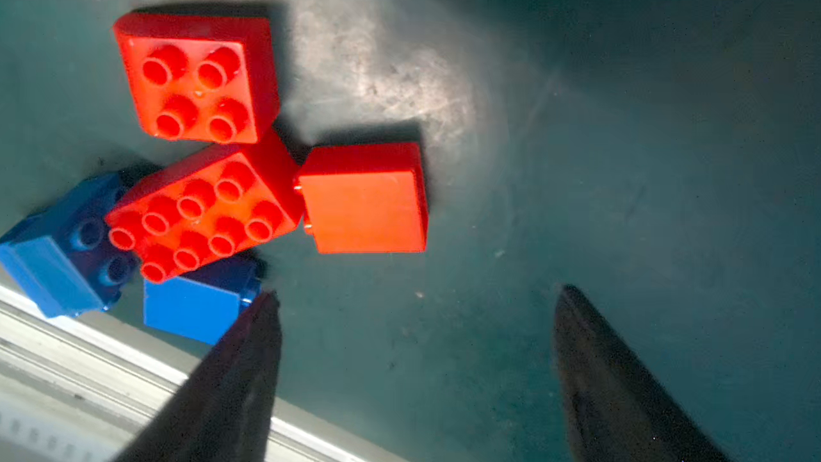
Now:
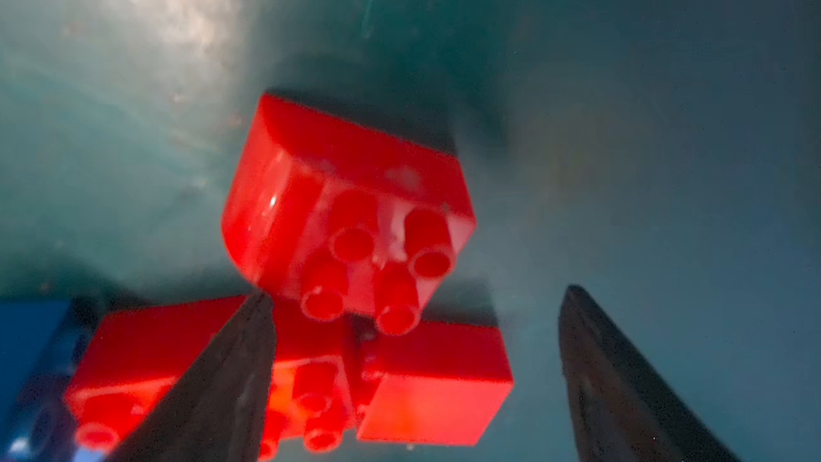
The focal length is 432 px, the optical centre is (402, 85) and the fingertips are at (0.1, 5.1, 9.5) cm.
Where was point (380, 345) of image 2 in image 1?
[302, 165]
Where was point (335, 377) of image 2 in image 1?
[248, 173]
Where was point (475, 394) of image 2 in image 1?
[387, 190]
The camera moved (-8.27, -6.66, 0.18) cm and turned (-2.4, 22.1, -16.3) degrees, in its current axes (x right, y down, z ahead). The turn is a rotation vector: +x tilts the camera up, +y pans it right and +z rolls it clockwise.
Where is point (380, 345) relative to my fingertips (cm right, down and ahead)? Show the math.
In image 1: (302, 165)
Lens distortion: small
With the camera's turn undone = (302, 165) rotated by (2.4, -22.1, 16.3) degrees = (80, 96)
Disparity in x = 80 − 380 = -300 px
Pixels from centre = 80 − 402 = -322 px
Depth = (focal length × move right − pixels from centre × move ahead) / disparity = (432 × (-8.27) − (-322) × 0.18) / (-300) = (-3572.64 − (-57.96)) / (-300) = -3514.68 / (-300) = 11.7 cm
Right of the camera ≈ -0.6 cm
Down from the camera ≈ 6.6 cm
From the fingertips = (right, down, depth) − fingertips = (-0.6, 6.6, 11.7) − (0.1, 5.1, 9.5) = (-0.7, 1.5, 2.2) cm
Between the fingers? no
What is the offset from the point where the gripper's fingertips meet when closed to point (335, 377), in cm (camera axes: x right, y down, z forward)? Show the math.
In image 1: (248, 173)
Lens distortion: small
With the camera's turn undone = (248, 173) rotated by (2.4, -22.1, 16.3) degrees = (-2, 89)
Disparity in x = -2 − 335 = -337 px
Pixels from centre = -2 − 402 = -404 px
Depth = (focal length × move right − pixels from centre × move ahead) / disparity = (432 × (-8.27) − (-404) × 0.18) / (-337) = (-3572.64 − (-72.72)) / (-337) = -3499.92 / (-337) = 10.4 cm
Right of the camera ≈ -1.6 cm
Down from the camera ≈ 6.6 cm
From the fingertips = (right, down, depth) − fingertips = (-1.6, 6.6, 10.4) − (0.1, 5.1, 9.5) = (-1.7, 1.5, 0.9) cm
Between the fingers? maybe
